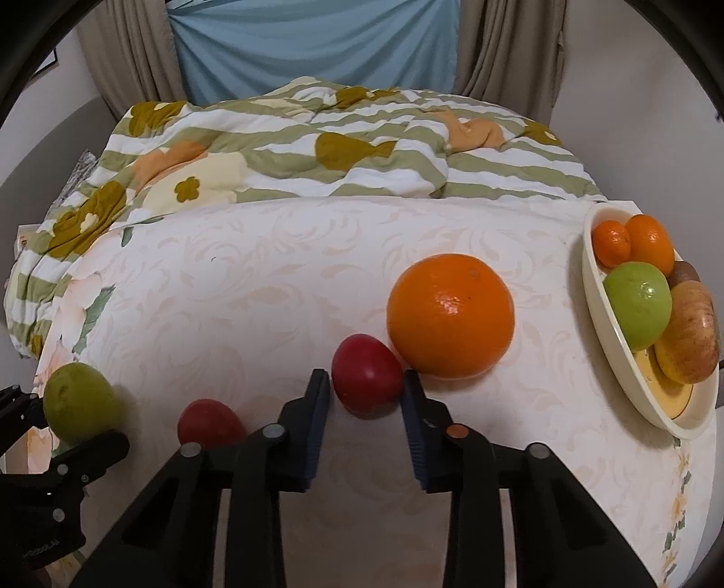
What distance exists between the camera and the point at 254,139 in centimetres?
58.8

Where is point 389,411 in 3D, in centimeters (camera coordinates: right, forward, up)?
(1.2, 12.0, -4.7)

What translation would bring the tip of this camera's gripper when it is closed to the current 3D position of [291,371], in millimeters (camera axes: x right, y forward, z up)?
(-36, 2, 6)

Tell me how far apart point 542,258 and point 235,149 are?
0.735 meters

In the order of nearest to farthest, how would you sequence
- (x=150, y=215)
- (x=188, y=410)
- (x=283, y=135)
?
(x=188, y=410) < (x=150, y=215) < (x=283, y=135)

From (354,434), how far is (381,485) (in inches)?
1.05

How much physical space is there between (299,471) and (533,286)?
164 millimetres

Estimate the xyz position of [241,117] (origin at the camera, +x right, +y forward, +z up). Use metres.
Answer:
(-0.336, 0.585, 0.534)

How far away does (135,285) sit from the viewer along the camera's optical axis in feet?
0.536

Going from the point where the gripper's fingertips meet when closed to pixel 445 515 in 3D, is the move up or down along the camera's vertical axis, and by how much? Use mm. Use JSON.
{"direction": "down", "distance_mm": 55}

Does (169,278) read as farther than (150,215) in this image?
No

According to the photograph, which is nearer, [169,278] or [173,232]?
[169,278]

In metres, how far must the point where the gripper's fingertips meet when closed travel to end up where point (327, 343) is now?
0.029

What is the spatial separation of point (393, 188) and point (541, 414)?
373 millimetres

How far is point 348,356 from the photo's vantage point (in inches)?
4.34

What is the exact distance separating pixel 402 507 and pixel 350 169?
54.3 cm

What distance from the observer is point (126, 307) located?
15.4 centimetres

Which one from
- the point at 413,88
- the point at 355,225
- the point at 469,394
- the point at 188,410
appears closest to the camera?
the point at 188,410

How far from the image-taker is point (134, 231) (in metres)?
0.198

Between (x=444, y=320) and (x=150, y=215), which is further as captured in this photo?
(x=150, y=215)

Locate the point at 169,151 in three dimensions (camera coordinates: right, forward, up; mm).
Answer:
(-527, 528, 430)

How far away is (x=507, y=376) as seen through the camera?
0.126 metres

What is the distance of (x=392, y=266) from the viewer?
161mm

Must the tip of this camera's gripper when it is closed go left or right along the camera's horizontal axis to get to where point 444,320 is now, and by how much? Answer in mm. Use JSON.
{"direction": "right", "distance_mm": 29}

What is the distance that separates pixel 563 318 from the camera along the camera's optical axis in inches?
5.53

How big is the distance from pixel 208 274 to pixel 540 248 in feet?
0.762

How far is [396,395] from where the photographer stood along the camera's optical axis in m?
0.107
